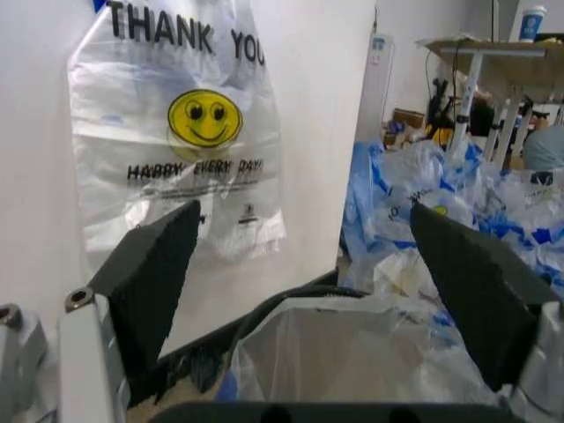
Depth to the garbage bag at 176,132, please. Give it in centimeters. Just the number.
38.9
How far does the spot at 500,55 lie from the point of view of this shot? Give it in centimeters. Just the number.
143.2
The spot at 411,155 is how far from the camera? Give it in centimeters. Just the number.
115.4
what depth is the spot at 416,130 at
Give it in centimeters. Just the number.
381.9
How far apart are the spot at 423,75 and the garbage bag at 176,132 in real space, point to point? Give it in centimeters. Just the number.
425.9
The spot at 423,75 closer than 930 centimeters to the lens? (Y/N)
Y
